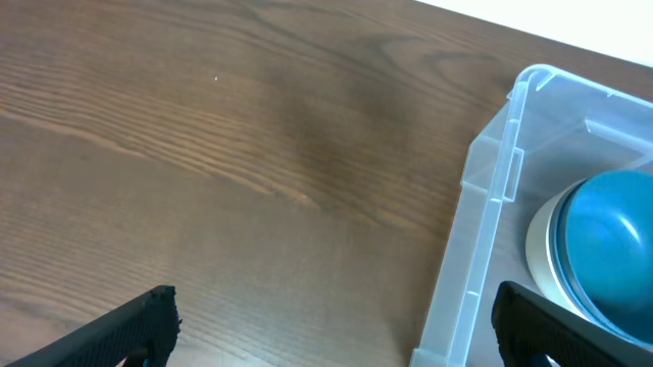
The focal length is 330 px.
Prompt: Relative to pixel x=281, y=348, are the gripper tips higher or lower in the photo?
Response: higher

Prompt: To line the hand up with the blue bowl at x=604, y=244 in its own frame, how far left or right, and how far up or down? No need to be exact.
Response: 12 in right; 6 in down

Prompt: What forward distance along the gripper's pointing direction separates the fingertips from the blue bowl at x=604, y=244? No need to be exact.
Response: 9 in

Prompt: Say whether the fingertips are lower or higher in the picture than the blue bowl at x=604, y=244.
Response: lower

